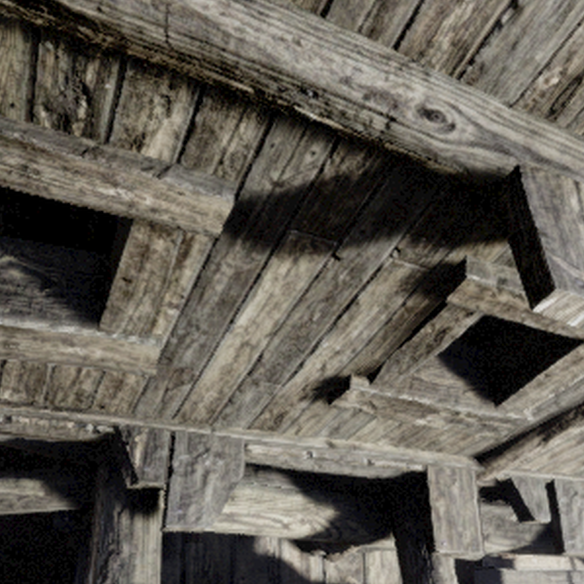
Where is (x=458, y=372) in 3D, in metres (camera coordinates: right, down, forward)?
(1.08, 0.52, 3.92)

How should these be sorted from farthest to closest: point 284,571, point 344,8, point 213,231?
point 284,571, point 213,231, point 344,8

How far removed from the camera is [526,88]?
2024 mm

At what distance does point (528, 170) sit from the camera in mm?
2091

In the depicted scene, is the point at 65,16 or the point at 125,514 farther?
the point at 125,514

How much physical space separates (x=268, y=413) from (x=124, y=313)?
1333 millimetres

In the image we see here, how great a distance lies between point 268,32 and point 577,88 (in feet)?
3.41

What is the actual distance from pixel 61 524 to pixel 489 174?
5.75 m

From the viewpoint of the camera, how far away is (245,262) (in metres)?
2.74

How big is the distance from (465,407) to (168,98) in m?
2.63

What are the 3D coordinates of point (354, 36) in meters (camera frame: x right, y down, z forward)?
(0.19, -0.74, 1.86)

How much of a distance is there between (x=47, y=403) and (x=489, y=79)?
2979mm

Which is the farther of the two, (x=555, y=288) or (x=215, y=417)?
(x=215, y=417)

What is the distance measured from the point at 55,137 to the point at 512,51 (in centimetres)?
148

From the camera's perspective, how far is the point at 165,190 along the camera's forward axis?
2.27 m

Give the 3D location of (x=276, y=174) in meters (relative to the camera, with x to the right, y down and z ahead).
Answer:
(-0.05, -0.42, 2.33)

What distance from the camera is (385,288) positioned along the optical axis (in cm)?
291

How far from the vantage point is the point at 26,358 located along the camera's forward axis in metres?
3.18

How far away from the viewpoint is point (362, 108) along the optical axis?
1918mm

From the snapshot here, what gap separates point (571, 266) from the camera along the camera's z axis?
6.22 feet

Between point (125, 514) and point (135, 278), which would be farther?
point (125, 514)

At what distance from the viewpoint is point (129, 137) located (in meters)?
2.19

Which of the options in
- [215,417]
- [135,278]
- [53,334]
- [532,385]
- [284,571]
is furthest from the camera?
[284,571]
